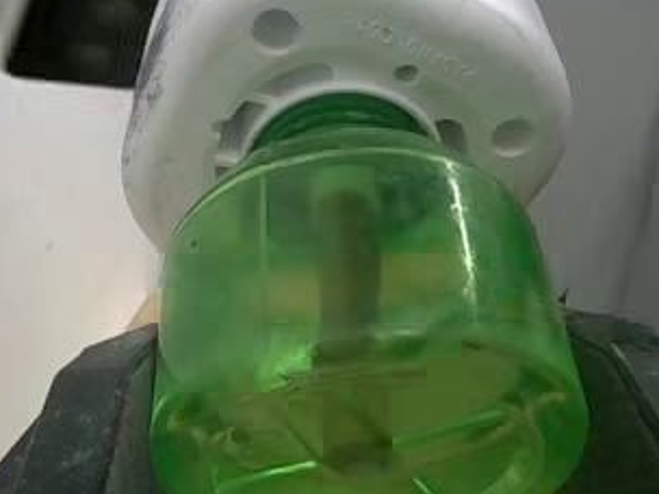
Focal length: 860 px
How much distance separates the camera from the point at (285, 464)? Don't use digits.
Eight centimetres.
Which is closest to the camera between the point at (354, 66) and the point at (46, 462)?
The point at (46, 462).
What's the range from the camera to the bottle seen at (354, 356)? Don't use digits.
Seven centimetres.
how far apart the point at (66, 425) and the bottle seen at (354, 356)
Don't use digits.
Three centimetres.
